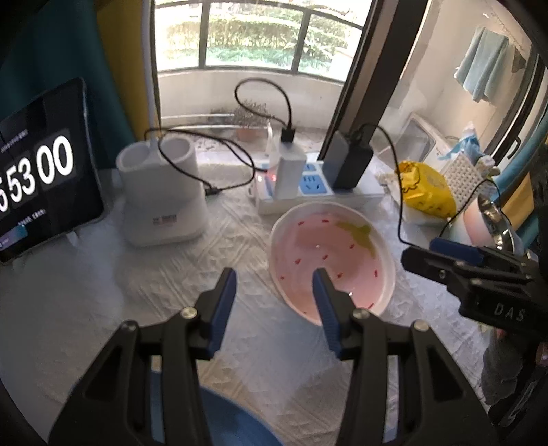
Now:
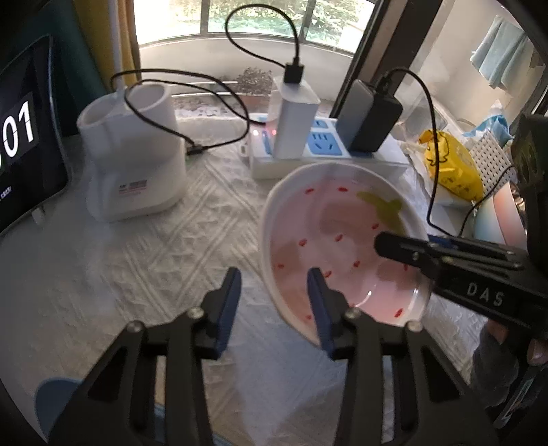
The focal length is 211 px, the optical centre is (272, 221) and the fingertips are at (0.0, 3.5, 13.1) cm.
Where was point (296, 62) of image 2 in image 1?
[289, 127]
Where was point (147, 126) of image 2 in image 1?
[178, 173]
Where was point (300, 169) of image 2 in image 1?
[295, 208]
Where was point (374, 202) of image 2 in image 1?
[350, 229]
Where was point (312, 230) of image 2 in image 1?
[305, 252]
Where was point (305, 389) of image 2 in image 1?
[305, 371]
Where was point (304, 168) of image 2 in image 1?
[298, 207]
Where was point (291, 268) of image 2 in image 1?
[290, 279]
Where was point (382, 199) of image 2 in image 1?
[355, 226]
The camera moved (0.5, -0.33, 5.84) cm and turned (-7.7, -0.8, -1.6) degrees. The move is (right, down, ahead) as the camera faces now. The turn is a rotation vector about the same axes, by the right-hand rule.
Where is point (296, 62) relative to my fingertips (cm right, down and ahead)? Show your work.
Same point in image 1: (289, 127)
Lens distortion: too large to triangulate
Depth by eye: about 12.1 cm
Right of the camera: about 1.8 cm
Down from the camera: about -11.5 cm
Offset = (right, down, depth) - fingertips = (1.8, -11.5, 12.1) - (0.0, 3.5, 13.1) = (1.8, -15.0, -1.0) cm
Between the fingers? no
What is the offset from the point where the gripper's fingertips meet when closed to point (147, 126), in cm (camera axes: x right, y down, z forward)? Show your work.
Same point in image 1: (178, 173)
Lens distortion: too large to triangulate
Depth by eye: about 12.5 cm
Right of the camera: about -9.3 cm
Down from the camera: about -7.1 cm
Offset = (right, down, depth) - fingertips = (-9.3, -7.1, 12.5) - (0.0, 3.5, 13.1) = (-9.3, -10.6, -0.6) cm
Between the fingers? no
